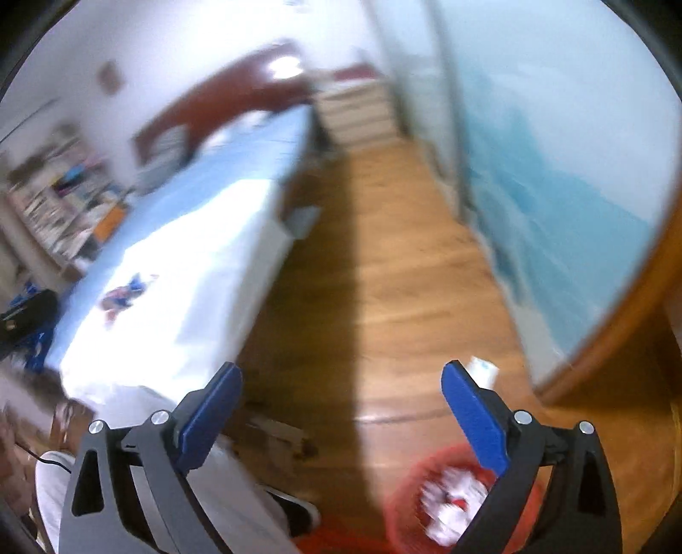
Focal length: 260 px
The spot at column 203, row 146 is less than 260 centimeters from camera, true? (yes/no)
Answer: yes
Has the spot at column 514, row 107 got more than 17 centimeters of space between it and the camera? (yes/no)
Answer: yes
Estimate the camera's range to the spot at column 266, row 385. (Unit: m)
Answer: 0.864 meters
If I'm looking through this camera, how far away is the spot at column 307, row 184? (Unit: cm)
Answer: 165.3 centimeters
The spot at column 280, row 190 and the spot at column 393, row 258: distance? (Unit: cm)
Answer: 50.6 centimeters
